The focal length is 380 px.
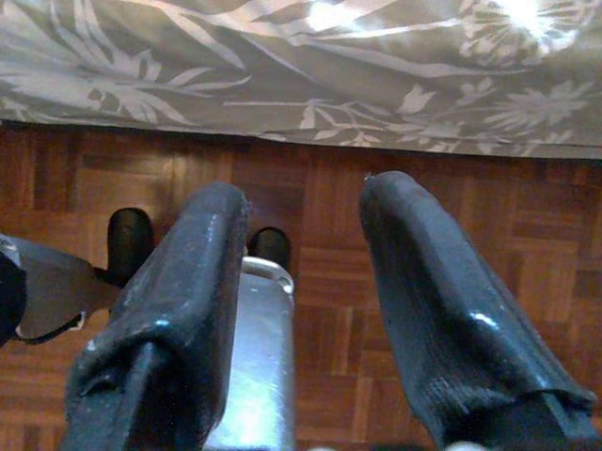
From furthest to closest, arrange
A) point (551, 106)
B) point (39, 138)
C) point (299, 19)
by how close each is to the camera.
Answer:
point (39, 138) → point (551, 106) → point (299, 19)

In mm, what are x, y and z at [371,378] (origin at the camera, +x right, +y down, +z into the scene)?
(141, 308, 735)

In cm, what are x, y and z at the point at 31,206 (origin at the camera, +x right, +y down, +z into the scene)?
(-48.4, -2.8, 67.4)

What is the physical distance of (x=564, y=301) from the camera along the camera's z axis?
0.737m

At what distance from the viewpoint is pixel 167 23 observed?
0.264 meters

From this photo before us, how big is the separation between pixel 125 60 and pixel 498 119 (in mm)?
388

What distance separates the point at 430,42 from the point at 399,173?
23.9cm

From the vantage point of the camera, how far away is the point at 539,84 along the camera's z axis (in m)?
0.332

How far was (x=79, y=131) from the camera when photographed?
0.663 m

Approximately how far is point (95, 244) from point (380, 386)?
60.6 cm

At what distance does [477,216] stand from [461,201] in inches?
1.69

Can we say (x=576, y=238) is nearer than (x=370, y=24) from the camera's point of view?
No

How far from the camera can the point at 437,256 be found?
0.063 m

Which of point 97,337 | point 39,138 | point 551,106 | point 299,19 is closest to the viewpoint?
point 97,337

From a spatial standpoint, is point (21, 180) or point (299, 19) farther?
point (21, 180)

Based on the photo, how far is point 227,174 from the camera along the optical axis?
67.4cm

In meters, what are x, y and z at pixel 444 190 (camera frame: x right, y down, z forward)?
(0.271, -0.059, 0.699)

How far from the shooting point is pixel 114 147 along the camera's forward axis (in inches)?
26.30

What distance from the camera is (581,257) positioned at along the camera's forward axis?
2.388 feet

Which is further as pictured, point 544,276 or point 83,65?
point 544,276

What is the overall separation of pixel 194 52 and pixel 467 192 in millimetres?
579

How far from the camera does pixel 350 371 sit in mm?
731

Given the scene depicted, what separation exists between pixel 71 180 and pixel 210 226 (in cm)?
72.3
